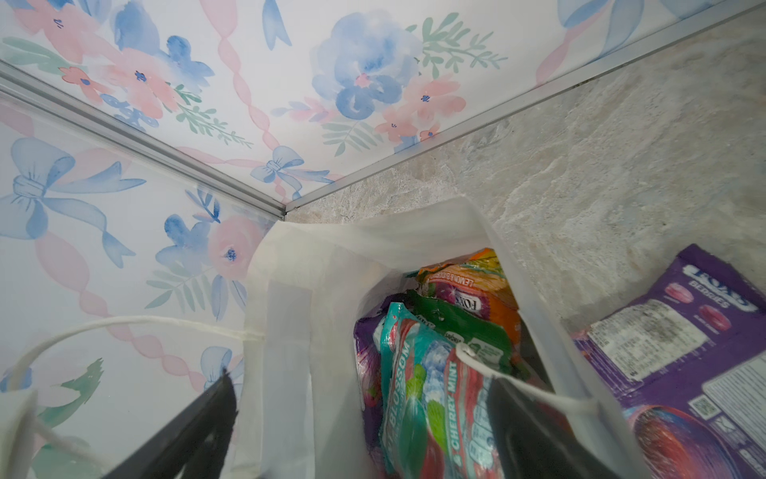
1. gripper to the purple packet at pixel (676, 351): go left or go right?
Right
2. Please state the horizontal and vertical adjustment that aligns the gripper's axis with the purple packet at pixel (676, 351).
Right by 244 millimeters / down by 77 millimeters
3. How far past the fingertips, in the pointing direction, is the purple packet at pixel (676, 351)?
About 84 millimeters
